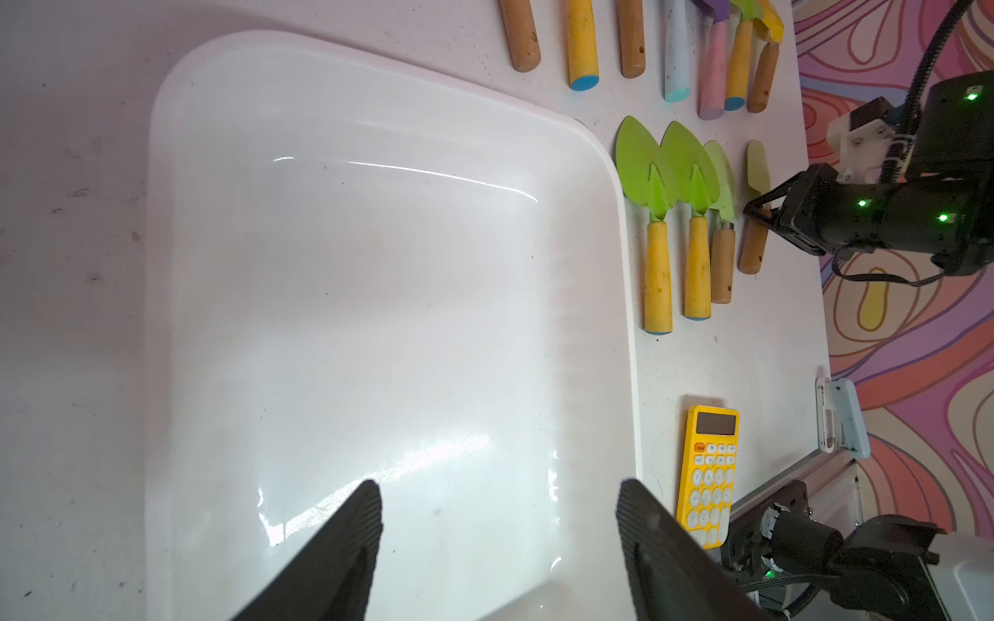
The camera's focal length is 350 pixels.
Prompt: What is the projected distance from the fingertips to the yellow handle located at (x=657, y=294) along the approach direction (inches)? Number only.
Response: 9.2

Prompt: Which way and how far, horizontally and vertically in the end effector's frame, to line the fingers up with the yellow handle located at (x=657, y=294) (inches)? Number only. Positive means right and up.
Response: +5.9, -2.0

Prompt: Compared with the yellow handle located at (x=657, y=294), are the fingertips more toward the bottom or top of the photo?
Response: bottom

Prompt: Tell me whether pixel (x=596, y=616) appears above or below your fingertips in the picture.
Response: below

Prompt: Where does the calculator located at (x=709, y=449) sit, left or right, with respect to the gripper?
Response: right

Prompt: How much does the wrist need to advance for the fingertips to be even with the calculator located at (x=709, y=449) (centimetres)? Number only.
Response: 19.6

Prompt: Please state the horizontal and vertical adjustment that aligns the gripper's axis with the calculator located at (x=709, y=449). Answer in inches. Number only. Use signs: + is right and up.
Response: +8.7, -7.8

